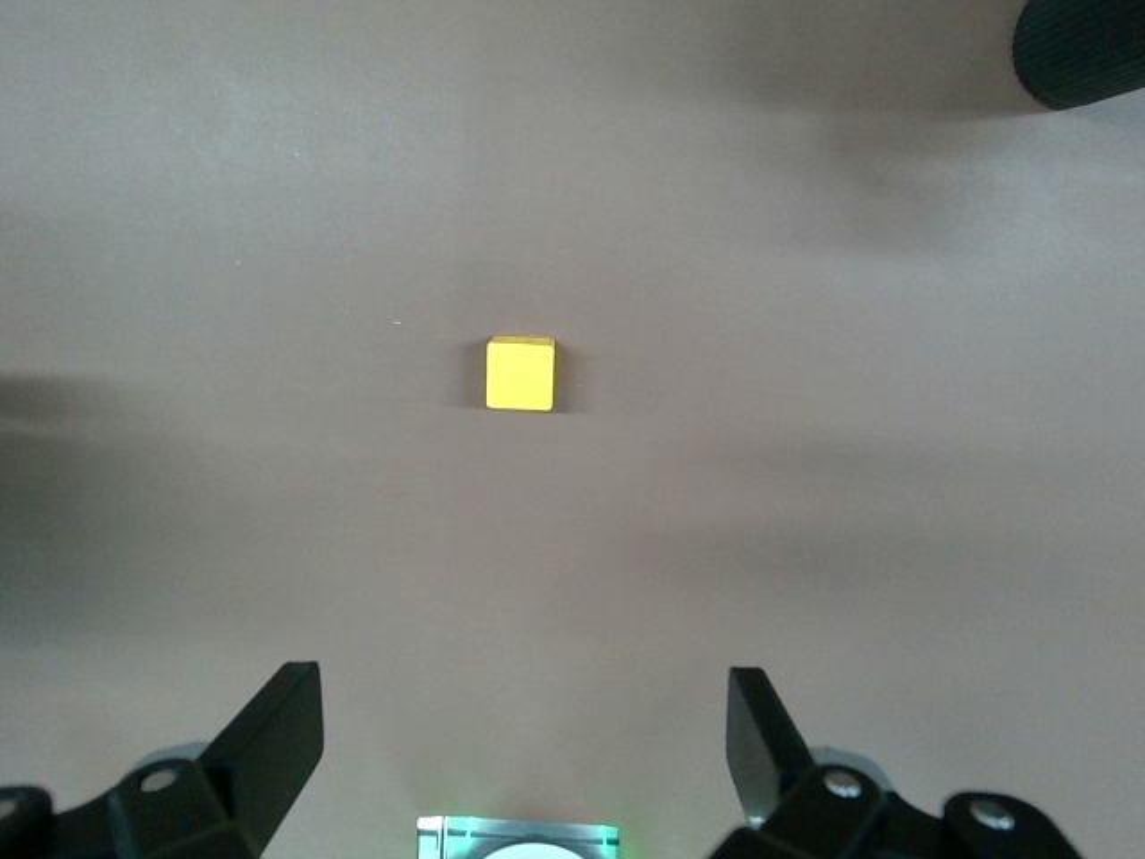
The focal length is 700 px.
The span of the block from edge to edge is 5.3 centimeters.
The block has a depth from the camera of 51.5 centimeters.
